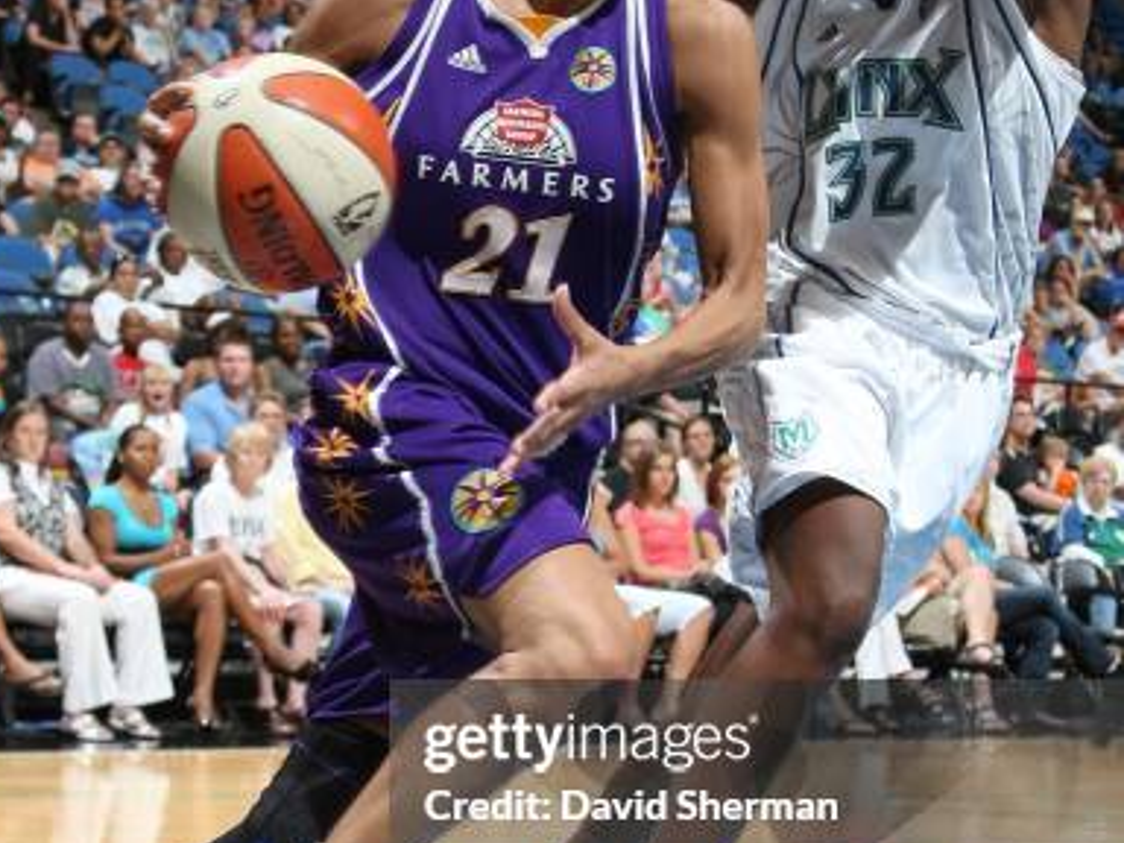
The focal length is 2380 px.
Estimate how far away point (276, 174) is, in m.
2.951
